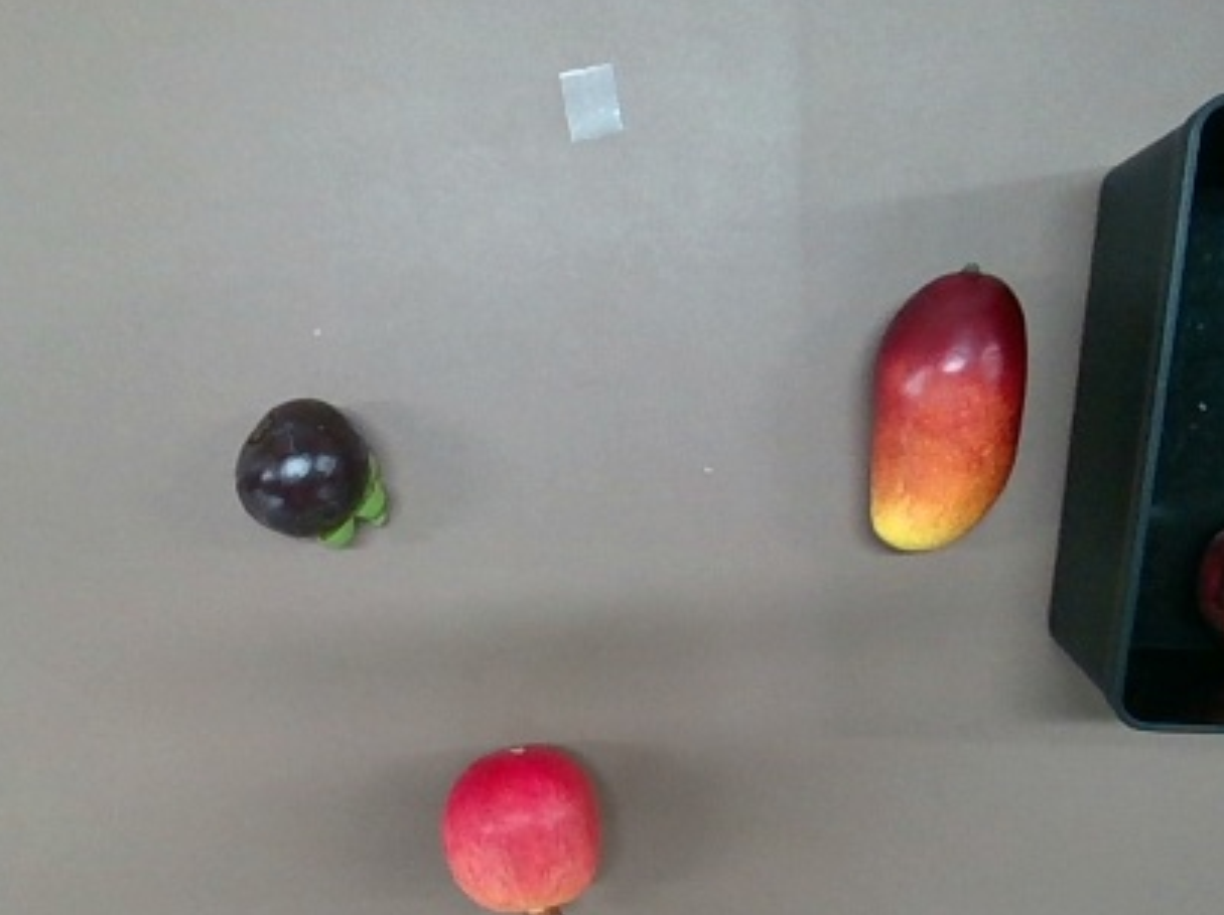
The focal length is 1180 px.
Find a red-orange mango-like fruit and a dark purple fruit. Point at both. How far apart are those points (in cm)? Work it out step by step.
Red-orange mango-like fruit: at (950, 369), depth ≈ 48.2 cm
Dark purple fruit: at (306, 466), depth ≈ 51.0 cm
Gap in the image plane ≈ 27.3 cm
Depth gap = 51.0 - 48.2 = 2.8 cm
Straight-line distance = √(gap in the image plane² + depth gap²) = √(27.3² + 2.8²) = 27.4 cm
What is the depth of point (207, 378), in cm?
55.8
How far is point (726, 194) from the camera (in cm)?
52.5
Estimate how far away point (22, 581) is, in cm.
58.7
